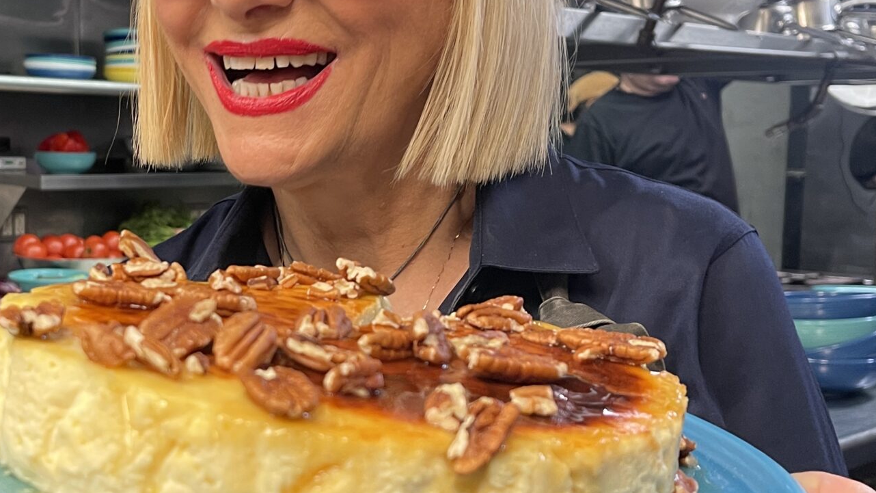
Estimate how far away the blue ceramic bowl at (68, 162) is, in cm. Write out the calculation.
Opposite edges: (34, 158), (96, 158)
True size ≈ 28.9 cm
Size in the image = 96 - 34 = 62 px
Focal length ≈ 1190 px
Depth = focal length · true size / size in the image = 1190 · 28.9 / 62 = 554.7 cm
